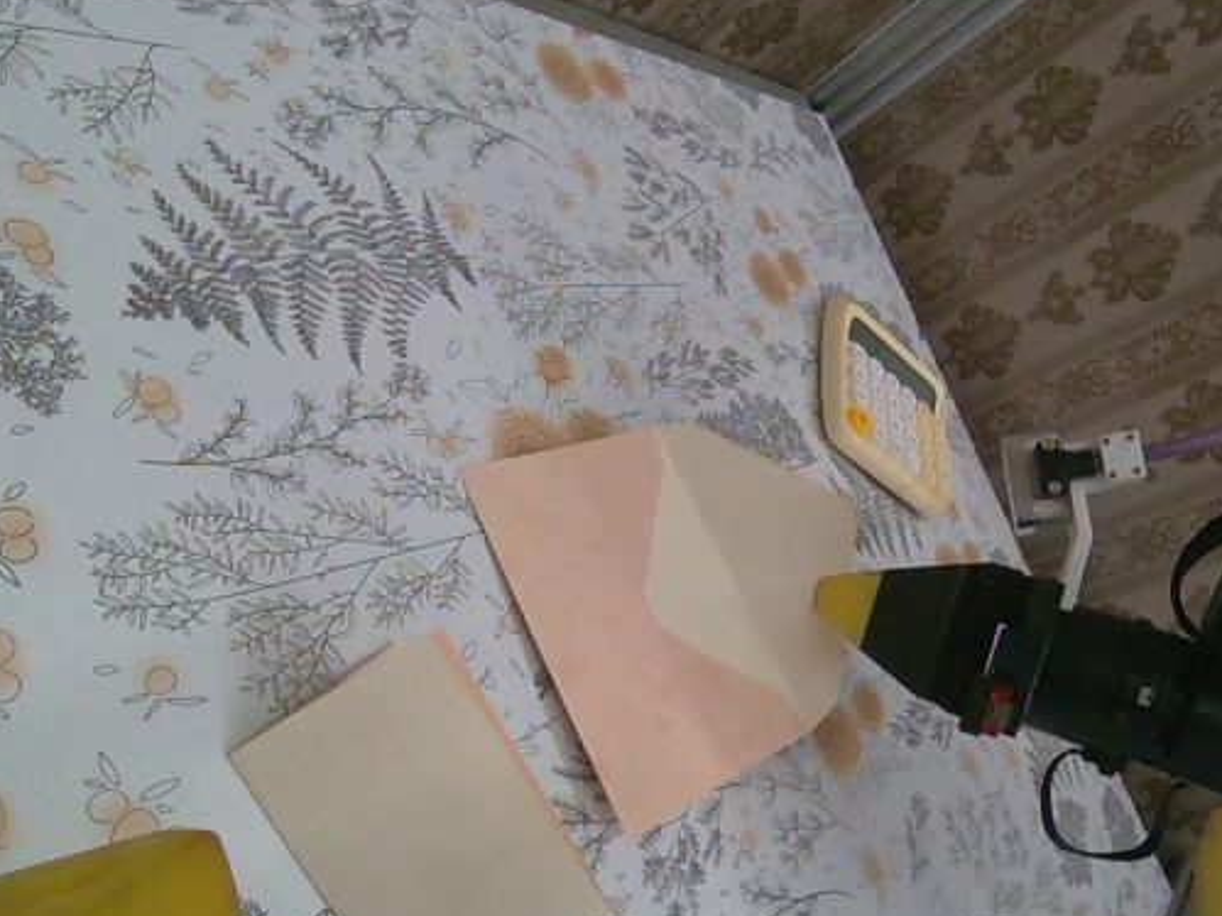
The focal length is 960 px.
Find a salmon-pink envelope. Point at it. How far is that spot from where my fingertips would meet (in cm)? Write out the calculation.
Where the fingertips would meet: at (707, 867), depth ≈ 9.4 cm
Salmon-pink envelope: at (662, 552), depth ≈ 44.8 cm
Ahead = object depth − fingertip depth = 44.8 − 9.4 = 35.4 cm
Right of the fingertips ≈ -1.4 cm
Down from the fingertips ≈ -1.8 cm
Straight-line distance = √(ahead² + right² + down²) = √(35.4² + (-1.4)² + (-1.8)²) = 35.5 cm
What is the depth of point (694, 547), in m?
0.456
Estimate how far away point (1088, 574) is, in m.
0.808
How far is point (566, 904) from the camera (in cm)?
29.4
